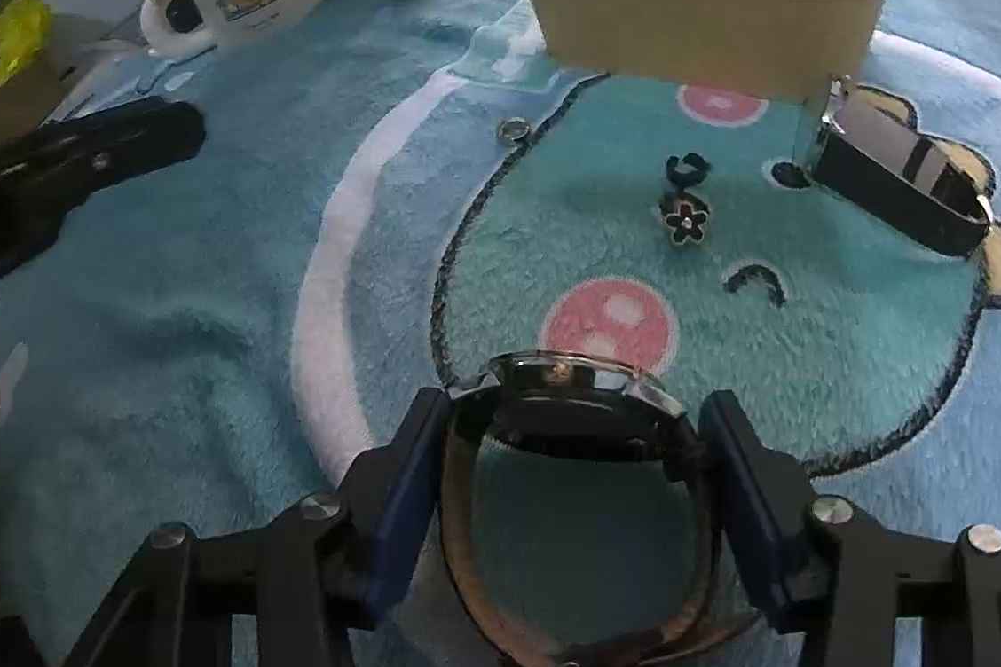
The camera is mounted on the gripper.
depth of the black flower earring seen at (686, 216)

Around 0.164 meters.

